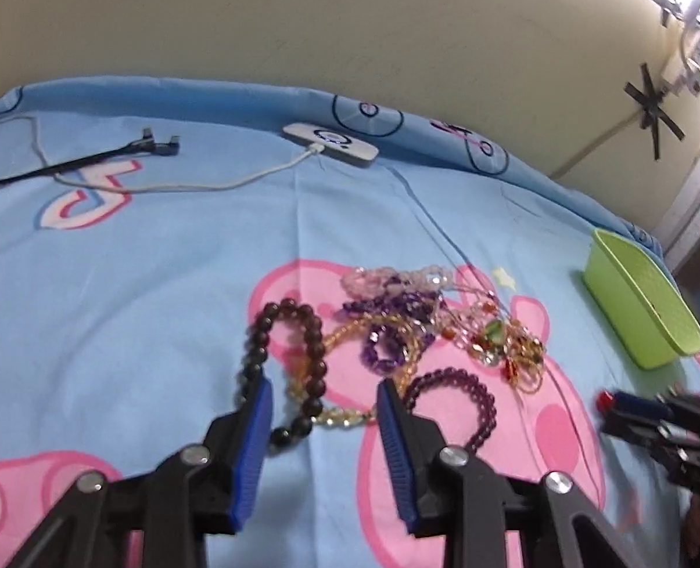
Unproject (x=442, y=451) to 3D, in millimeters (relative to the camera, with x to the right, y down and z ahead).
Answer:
(23, 39, 77)

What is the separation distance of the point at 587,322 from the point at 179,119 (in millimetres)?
449

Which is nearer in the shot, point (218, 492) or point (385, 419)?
point (218, 492)

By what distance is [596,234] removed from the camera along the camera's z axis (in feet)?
1.029

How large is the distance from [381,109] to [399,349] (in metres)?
0.285

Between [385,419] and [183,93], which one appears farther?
[183,93]

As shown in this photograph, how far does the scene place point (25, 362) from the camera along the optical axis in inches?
4.43

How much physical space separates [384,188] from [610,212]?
1.500 ft

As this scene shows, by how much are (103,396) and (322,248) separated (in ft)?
0.516

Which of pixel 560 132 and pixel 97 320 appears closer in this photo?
pixel 97 320

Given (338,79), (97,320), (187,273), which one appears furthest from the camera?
(338,79)

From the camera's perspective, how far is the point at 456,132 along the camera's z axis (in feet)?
1.277

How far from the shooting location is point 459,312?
0.753 feet

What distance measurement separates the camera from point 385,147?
1.258 ft

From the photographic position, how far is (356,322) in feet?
0.639

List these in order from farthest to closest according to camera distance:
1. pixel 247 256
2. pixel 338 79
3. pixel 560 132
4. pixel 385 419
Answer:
1. pixel 560 132
2. pixel 338 79
3. pixel 247 256
4. pixel 385 419

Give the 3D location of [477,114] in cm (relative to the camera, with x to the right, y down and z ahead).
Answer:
(16.2, -21.4, 39.7)

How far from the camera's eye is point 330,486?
12.9cm

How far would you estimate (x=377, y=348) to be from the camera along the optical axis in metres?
0.188

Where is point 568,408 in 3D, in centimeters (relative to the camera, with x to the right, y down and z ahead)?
(14.9, 8.0, 19.9)

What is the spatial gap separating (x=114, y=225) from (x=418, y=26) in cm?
35.3

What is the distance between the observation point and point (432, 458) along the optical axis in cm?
7.8

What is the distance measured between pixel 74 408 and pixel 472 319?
23.2 centimetres
